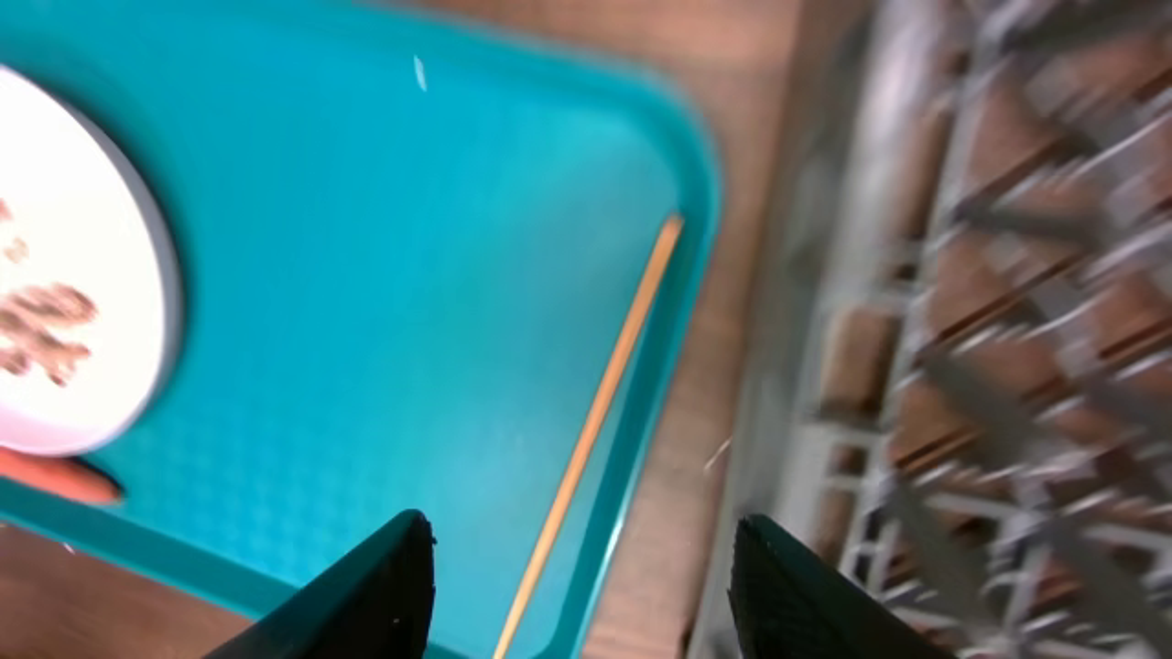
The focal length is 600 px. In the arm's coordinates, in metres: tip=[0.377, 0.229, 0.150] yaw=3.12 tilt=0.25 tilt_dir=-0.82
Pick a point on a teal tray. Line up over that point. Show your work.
Teal tray: pixel (422, 176)
Spot straight below the gripper: (647, 322)
Error right in the image ≈ -0.094 m
Error up in the image ≈ 0.057 m
Image right, in the arm's axes = (cos(yaw), sin(yaw)) = (cos(3.12), sin(3.12)) = (-1.000, 0.022)
Image up, in the arm's axes = (-sin(yaw), cos(yaw)) = (-0.022, -1.000)
Move = error right × image right + error up × image up = -0.094 × (-1.000, 0.022) + 0.057 × (-0.022, -1.000) = (0.093, -0.059) m
Target = tip + move = (0.377, 0.229) + (0.093, -0.059) = (0.470, 0.170) m
Length of the move = √(0.093² + (-0.059)²) = 0.110 m
Lined up to begin with (within 0.02 m)? 0.110 ≥ 0.02, so no
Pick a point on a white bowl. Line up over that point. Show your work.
White bowl: pixel (86, 220)
Spot straight below the gripper: (647, 322)
Error right in the image ≈ -0.262 m
Error up in the image ≈ 0.036 m
Image right, in the arm's axes = (cos(yaw), sin(yaw)) = (cos(3.12), sin(3.12)) = (-1.000, 0.022)
Image up, in the arm's axes = (-sin(yaw), cos(yaw)) = (-0.022, -1.000)
Move = error right × image right + error up × image up = -0.262 × (-1.000, 0.022) + 0.036 × (-0.022, -1.000) = (0.261, -0.042) m
Target = tip + move = (0.377, 0.229) + (0.261, -0.042) = (0.638, 0.187) m
Length of the move = √(0.261² + (-0.042)²) = 0.264 m
Lined up to begin with (within 0.02 m)? 0.264 ≥ 0.02, so no
